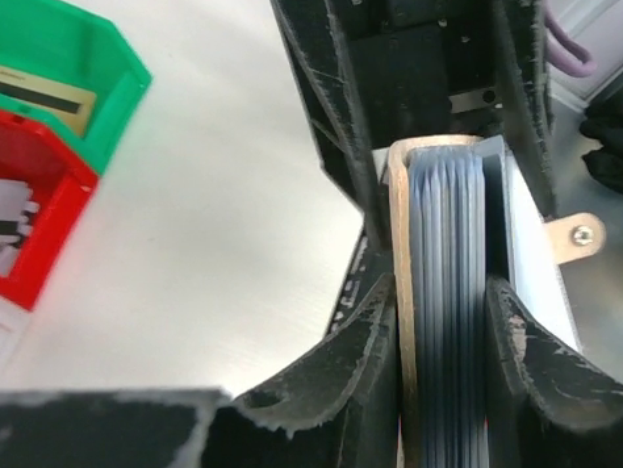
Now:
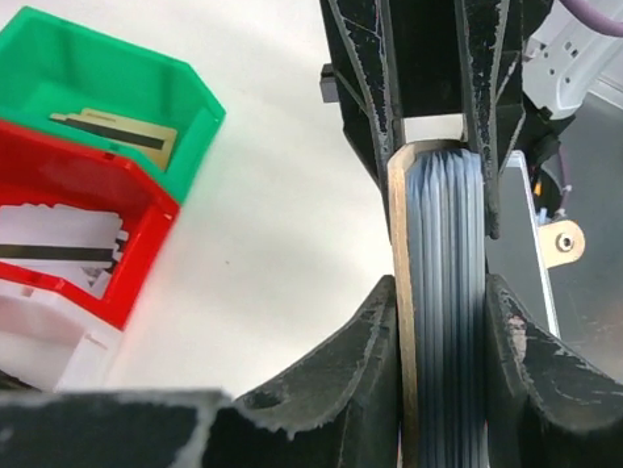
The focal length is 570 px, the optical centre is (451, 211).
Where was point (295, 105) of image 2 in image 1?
[233, 75]
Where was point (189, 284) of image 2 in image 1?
[108, 262]
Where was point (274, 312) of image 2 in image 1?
[202, 293]
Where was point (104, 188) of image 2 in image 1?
[11, 154]
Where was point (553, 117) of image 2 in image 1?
hidden
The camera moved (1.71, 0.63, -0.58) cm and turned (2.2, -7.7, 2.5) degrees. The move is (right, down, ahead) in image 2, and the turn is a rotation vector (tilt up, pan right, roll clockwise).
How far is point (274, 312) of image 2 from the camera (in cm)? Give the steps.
Same point in image 1: (202, 293)
Lens distortion: small
With the camera's turn undone = (202, 293) rotated by (-2.2, 7.7, -2.5) degrees = (291, 320)
Disparity in x = 291 − 274 = 17 px
Pixels from centre = 291 − 451 = -160 px
Depth = (focal length × move right − pixels from centre × move ahead) ÷ disparity = (570 × 1.71 − (-160) × (-0.58)) ÷ 17 = (974.7 − 92.8) ÷ 17 = 881.9 ÷ 17 = 51.9 cm
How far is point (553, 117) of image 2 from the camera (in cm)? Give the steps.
Same point in image 1: hidden, so can't triangulate
Depth ≈ 57.1 cm
